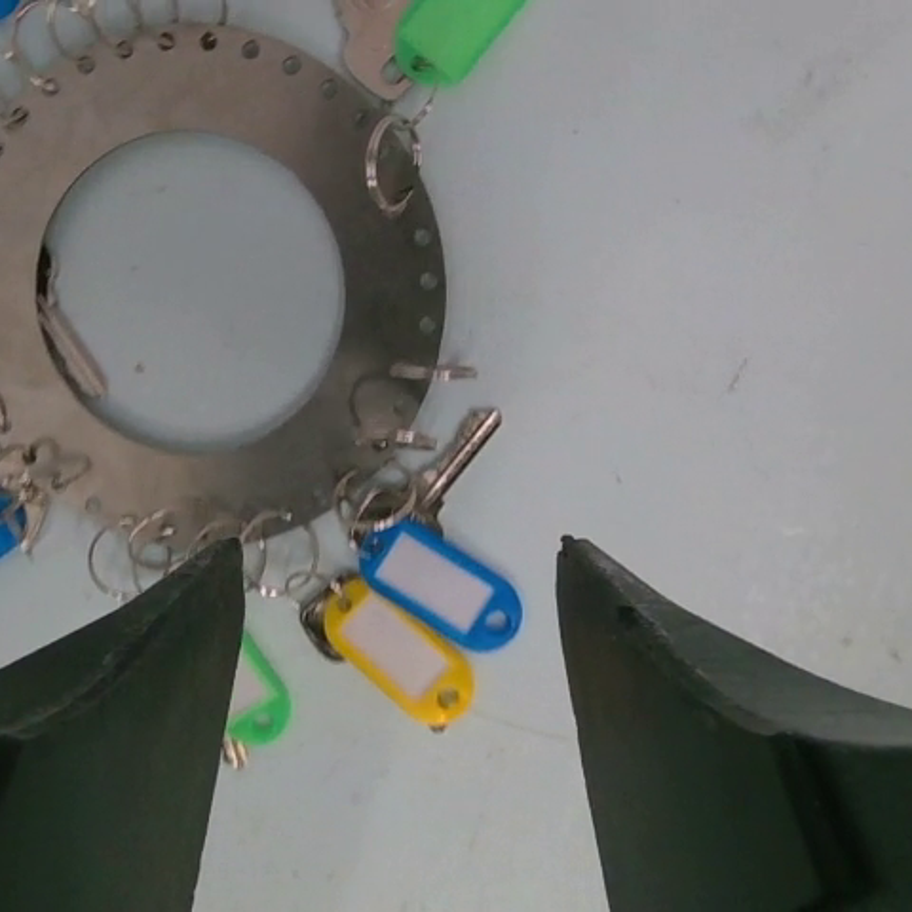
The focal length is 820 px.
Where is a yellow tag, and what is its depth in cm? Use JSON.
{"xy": [382, 641], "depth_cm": 22.9}
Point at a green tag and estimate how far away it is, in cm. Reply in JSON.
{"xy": [434, 37], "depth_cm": 20.3}
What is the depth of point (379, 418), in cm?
22.2
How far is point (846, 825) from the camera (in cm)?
5.4
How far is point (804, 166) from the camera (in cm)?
20.1
